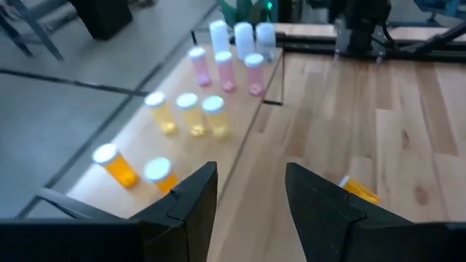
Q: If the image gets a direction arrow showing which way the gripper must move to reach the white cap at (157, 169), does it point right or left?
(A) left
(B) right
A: (A)
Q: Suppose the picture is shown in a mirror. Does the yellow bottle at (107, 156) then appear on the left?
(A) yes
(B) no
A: (B)
